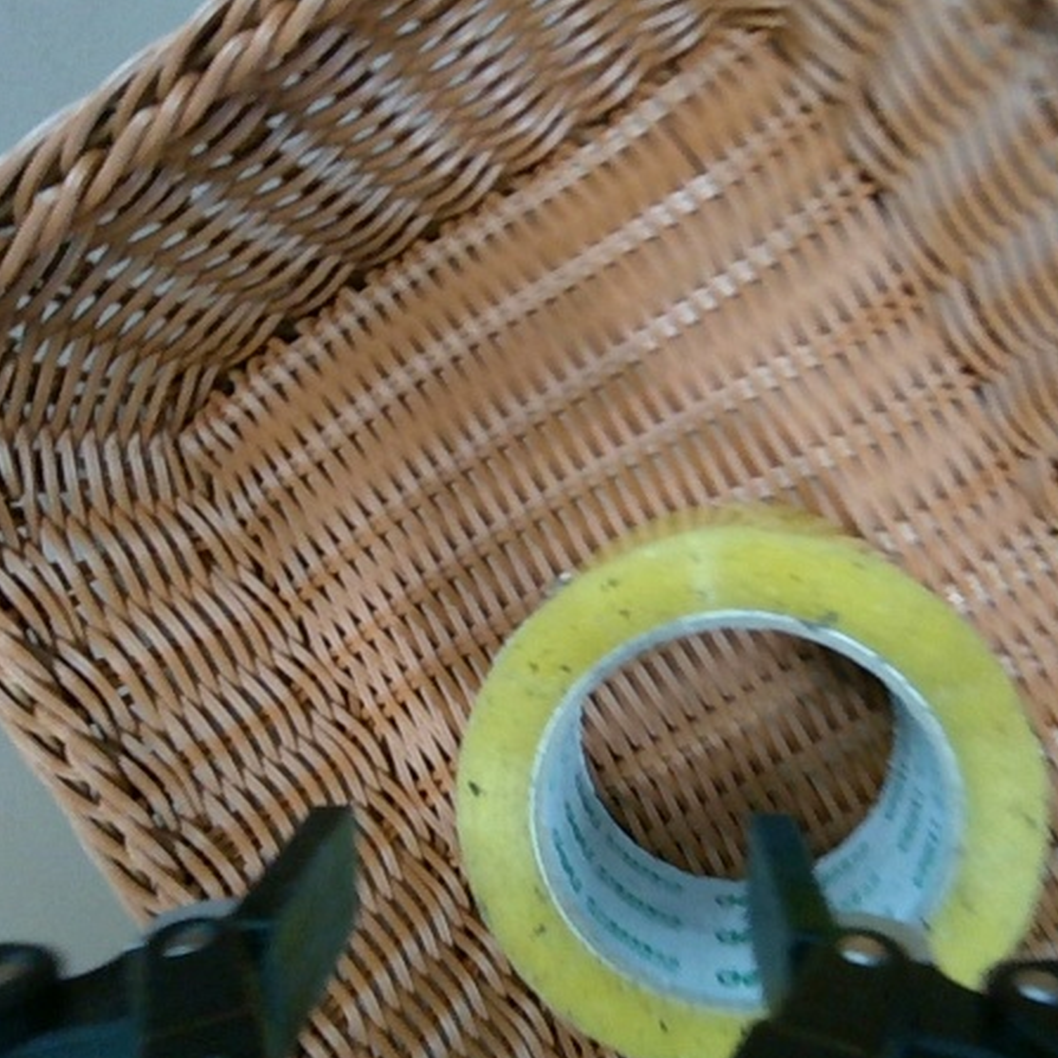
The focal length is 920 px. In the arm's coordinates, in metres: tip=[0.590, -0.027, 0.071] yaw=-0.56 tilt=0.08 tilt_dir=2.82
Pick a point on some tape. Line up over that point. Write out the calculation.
Tape: at (630, 945)
Spot straight below the gripper: (571, 813)
Gap right in the picture ≈ 0.012 m
Gap up in the picture ≈ -0.027 m
Picture right, in the arm's axes = (cos(yaw), sin(yaw)) = (cos(-0.56), sin(-0.56)) = (0.847, -0.531)
Picture up, in the arm's axes = (-sin(yaw), cos(yaw)) = (0.531, 0.847)
Move = gap right × picture right + gap up × picture up = 0.012 × (0.847, -0.531) + (-0.027) × (0.531, 0.847) = (-0.004, -0.029) m
Target = tip + move = (0.590, -0.027) + (-0.004, -0.029) = (0.586, -0.056) m
Length of the move = √((-0.004)² + (-0.029)²) = 0.029 m
Lined up before moving (within 0.02 m)? 0.029 ≥ 0.02, so no
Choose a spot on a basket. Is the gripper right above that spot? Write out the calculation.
Basket: at (436, 271)
Spot straight below the gripper: (571, 813)
Gap right in the picture ≈ -0.033 m
Gap up in the picture ≈ 0.120 m
Picture right, in the arm's axes = (cos(yaw), sin(yaw)) = (cos(-0.56), sin(-0.56)) = (0.847, -0.531)
Picture up, in the arm's axes = (-sin(yaw), cos(yaw)) = (0.531, 0.847)
Move = gap right × picture right + gap up × picture up = -0.033 × (0.847, -0.531) + 0.120 × (0.531, 0.847) = (0.036, 0.119) m
Target = tip + move = (0.590, -0.027) + (0.036, 0.119) = (0.626, 0.092) m
Length of the move = √(0.036² + 0.119²) = 0.124 m
Lined up (within 0.02 m)? 0.124 ≥ 0.02, so no
